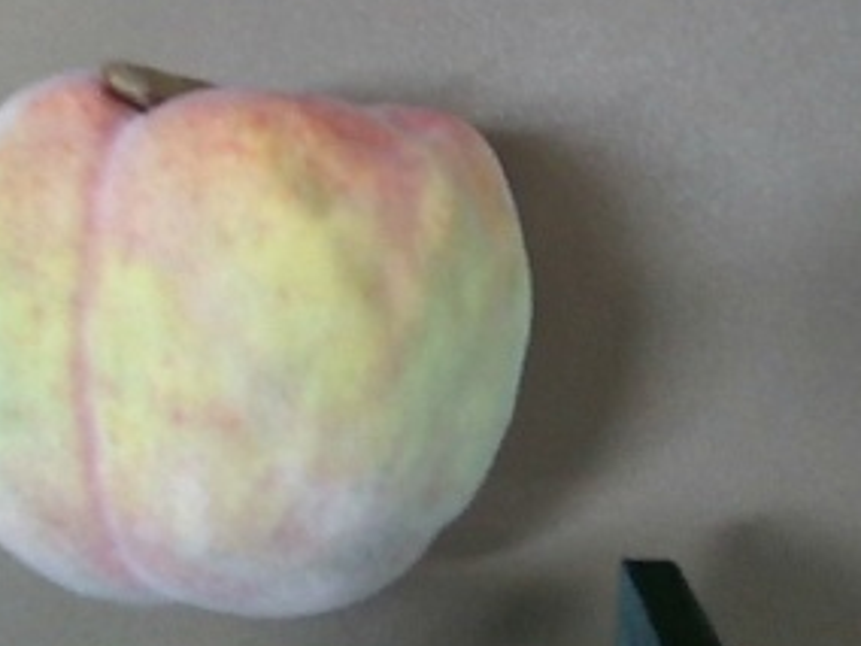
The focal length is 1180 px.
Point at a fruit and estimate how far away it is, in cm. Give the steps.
Position in the image: (222, 319)
Edges: (178, 599), (253, 92)
Apparent span = √((253 - 178)² + (599 - 92)²) = 513 px
True span ≈ 5.9 cm
Depth = focal length · true span / apparent span = 1180 · 5.9 / 513 = 13.6 cm
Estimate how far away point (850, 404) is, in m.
0.159
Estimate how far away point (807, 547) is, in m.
0.160
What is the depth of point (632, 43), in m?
0.173
